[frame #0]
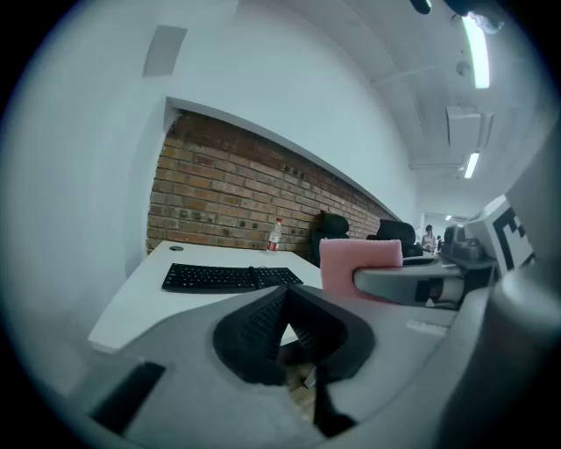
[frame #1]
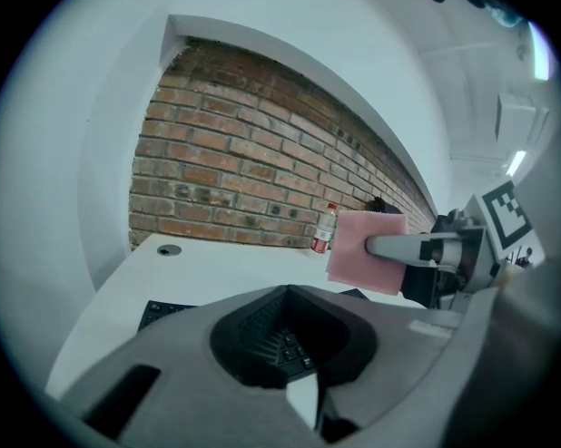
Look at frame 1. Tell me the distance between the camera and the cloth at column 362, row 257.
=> 15.5 centimeters
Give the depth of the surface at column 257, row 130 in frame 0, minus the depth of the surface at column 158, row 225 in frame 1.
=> 25.1 centimeters
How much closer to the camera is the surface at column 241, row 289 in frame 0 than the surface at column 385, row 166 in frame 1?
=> 35.9 centimeters
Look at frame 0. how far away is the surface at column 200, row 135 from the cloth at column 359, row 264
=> 84.8 centimeters
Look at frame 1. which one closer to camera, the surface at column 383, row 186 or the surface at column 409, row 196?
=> The surface at column 383, row 186
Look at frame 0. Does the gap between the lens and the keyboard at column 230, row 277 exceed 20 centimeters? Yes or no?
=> Yes
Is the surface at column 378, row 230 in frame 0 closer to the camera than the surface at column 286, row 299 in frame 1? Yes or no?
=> No
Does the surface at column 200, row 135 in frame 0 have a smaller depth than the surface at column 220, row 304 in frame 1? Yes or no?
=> No
